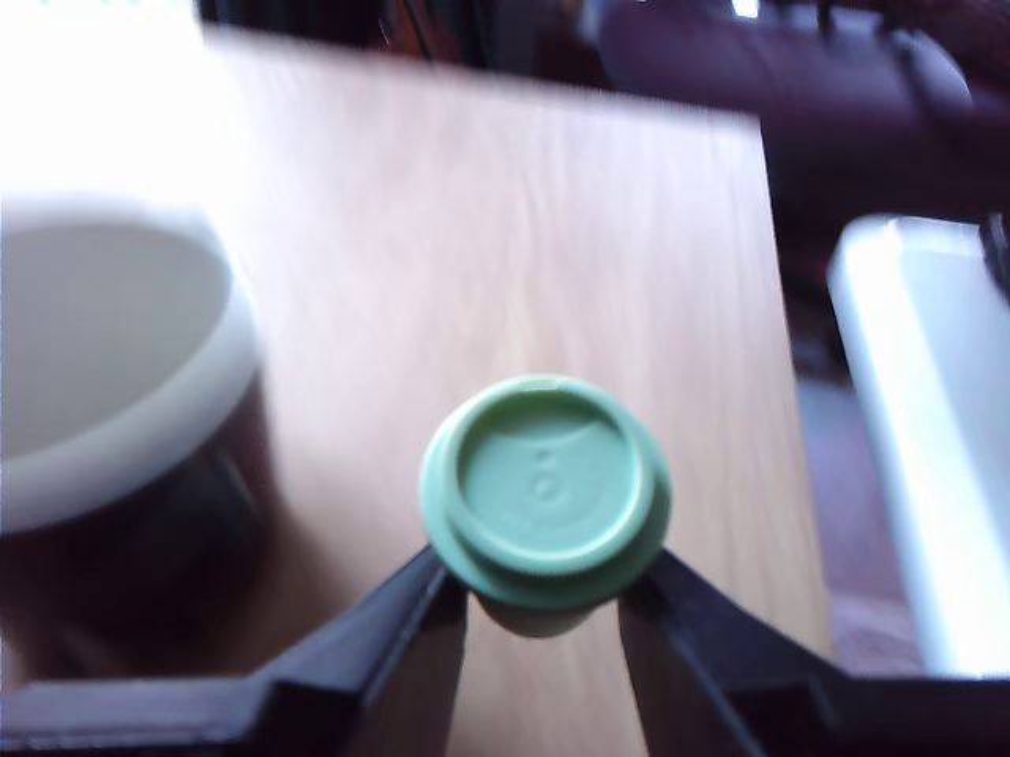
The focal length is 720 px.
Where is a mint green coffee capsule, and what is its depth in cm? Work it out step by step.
Position in the image: (545, 481)
Opposite edges: (469, 401), (620, 590)
Size in pixels = √((620 - 469)² + (590 - 401)²) = 242 px
Physical size ≈ 3.3 cm
Depth = focal length · physical size / size in pixels = 720 · 3.3 / 242 = 9.8 cm
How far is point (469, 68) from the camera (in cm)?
153.7
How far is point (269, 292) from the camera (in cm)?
26.5
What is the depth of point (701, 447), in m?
0.232
